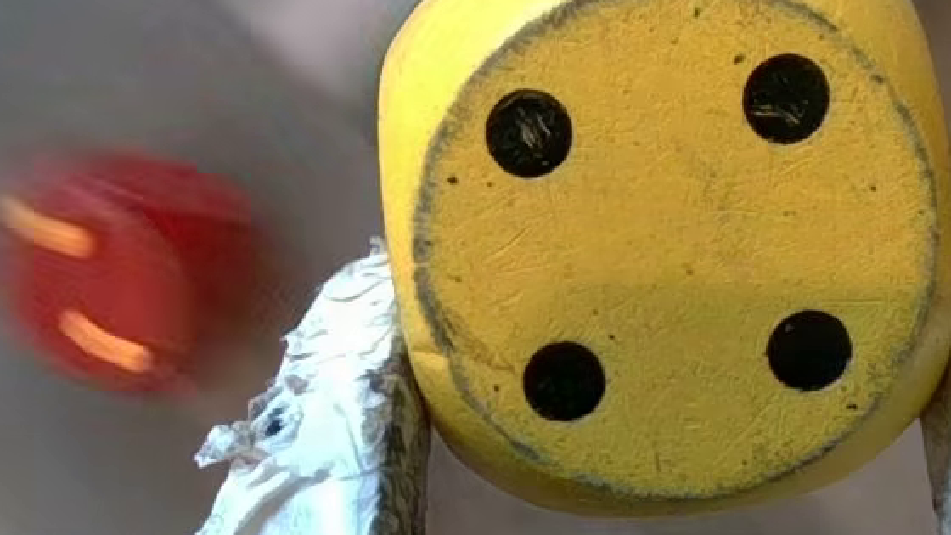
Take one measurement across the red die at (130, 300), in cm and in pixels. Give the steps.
Physical span ≈ 6.3 cm
Edge pixels: (127, 152), (133, 392)
Span in pixels = √((133 - 127)² + (392 - 152)²) = 240 px
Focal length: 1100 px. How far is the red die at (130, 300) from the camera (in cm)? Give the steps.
Distance = focal length · physical span / span in pixels = 1100 · 6.3 / 240 = 28.9 cm
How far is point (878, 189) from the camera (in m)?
0.10
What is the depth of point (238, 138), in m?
0.31
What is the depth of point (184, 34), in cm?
30.7
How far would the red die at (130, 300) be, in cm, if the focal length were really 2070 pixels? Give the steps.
Distance = focal length · physical span / span in pixels = 2070 · 6.3 / 240 = 54.3 cm
